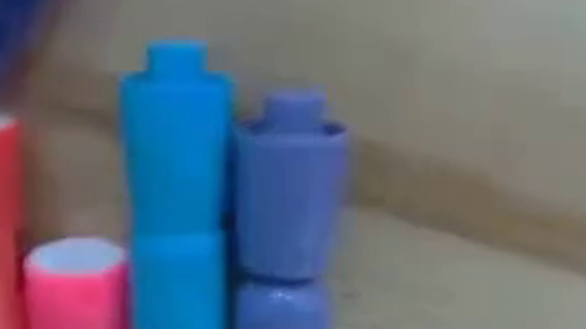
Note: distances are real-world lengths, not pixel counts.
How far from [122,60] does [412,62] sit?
0.047 metres

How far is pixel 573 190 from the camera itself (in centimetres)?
12.4

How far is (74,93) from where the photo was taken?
121 millimetres

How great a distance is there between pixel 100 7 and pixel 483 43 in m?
0.061

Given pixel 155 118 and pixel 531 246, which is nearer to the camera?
pixel 155 118

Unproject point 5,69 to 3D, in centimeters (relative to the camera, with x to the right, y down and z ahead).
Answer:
(-4.8, -1.6, 11.7)

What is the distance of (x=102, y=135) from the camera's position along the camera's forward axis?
12.3cm

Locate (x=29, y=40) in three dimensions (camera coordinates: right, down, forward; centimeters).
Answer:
(-4.4, -2.0, 11.8)

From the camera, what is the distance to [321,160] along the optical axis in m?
0.109

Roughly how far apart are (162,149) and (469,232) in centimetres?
5.5

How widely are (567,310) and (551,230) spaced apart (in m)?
0.015

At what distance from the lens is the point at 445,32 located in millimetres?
118

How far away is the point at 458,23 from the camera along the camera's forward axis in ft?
0.387

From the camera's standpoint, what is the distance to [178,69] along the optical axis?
0.358 feet

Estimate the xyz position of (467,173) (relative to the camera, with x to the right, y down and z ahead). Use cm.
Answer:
(2.8, 0.2, 12.4)

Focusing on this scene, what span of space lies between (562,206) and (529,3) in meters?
0.033

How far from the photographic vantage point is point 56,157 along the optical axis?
0.124m

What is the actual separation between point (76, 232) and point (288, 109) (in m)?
0.047

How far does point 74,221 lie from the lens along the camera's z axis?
0.127 meters
